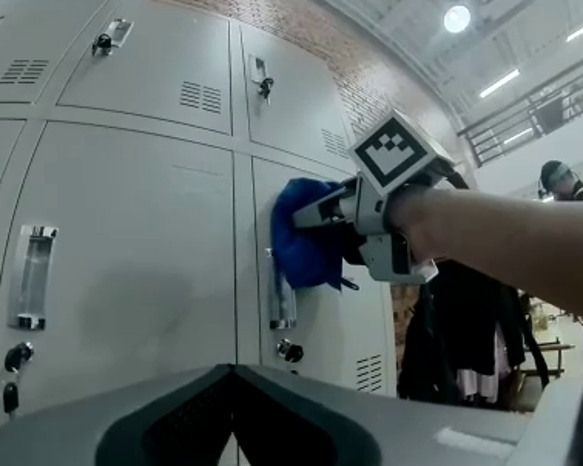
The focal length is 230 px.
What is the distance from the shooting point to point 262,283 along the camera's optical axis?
290 mm

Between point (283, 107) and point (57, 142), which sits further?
point (283, 107)

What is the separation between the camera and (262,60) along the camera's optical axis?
48.2 centimetres

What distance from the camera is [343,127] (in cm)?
55.9

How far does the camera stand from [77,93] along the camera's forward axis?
0.215 m

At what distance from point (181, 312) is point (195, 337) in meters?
0.031

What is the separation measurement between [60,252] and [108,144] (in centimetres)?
14.7

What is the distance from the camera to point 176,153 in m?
0.277

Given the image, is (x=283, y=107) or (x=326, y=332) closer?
(x=326, y=332)

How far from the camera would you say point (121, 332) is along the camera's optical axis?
17.4cm

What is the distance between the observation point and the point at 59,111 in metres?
0.193

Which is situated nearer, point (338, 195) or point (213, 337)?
point (213, 337)

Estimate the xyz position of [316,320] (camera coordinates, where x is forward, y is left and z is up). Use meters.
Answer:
(0.322, -0.039, -0.122)

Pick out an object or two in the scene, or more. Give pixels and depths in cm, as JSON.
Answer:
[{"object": "cloth", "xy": [309, 235], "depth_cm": 31.2}]

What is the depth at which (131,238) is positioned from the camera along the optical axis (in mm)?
211

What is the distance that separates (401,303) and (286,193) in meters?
1.335

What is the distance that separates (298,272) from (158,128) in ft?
0.897

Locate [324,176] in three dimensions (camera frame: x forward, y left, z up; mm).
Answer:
(440, -63, 104)
